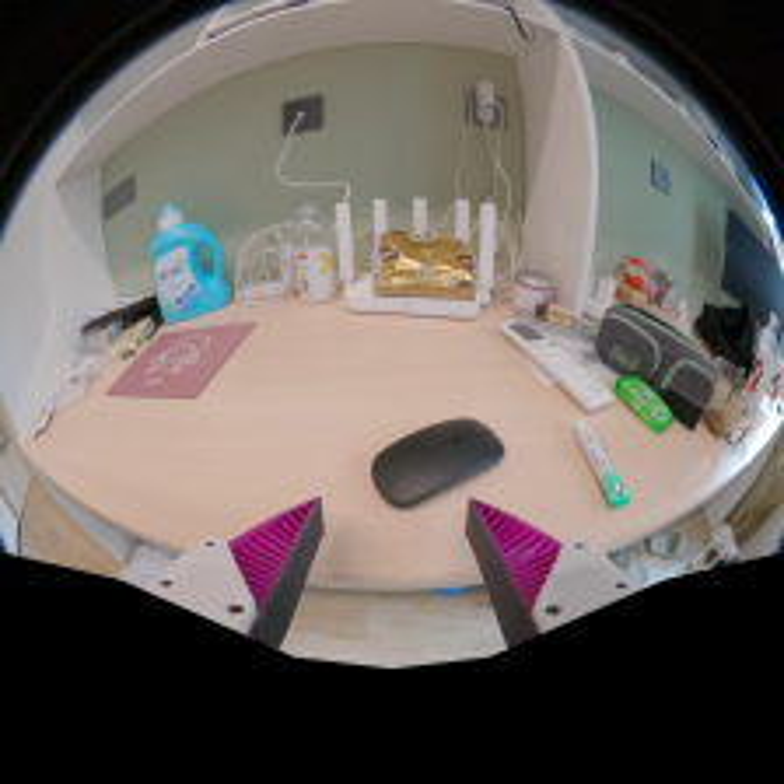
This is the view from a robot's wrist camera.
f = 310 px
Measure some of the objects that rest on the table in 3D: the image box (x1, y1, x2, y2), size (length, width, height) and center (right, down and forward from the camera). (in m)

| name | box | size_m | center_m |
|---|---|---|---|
| black computer mouse | [371, 420, 504, 508] | [0.103, 0.052, 0.023] | [0.036, 0.056, 0.241] |
| white green tube | [574, 420, 630, 508] | [0.094, 0.025, 0.017] | [0.187, 0.066, 0.225] |

